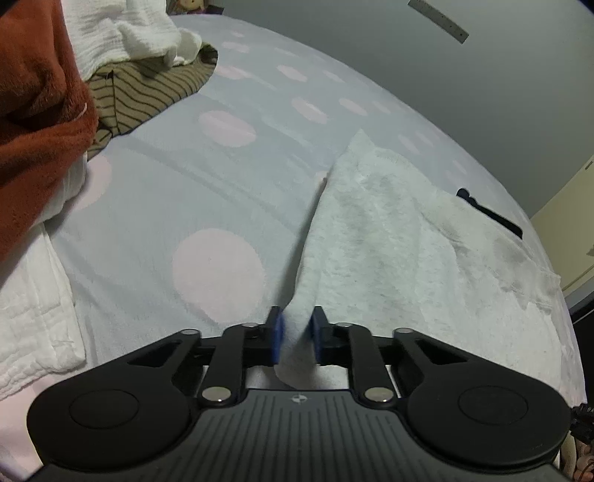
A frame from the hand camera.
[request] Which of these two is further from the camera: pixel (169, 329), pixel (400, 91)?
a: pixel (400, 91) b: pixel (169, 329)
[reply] a
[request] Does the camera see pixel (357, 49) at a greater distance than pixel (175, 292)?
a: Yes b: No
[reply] a
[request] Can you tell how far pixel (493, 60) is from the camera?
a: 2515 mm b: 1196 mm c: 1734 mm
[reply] b
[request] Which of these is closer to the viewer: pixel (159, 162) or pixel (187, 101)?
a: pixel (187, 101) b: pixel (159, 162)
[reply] b
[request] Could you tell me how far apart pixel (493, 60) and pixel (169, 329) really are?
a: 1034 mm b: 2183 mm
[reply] b
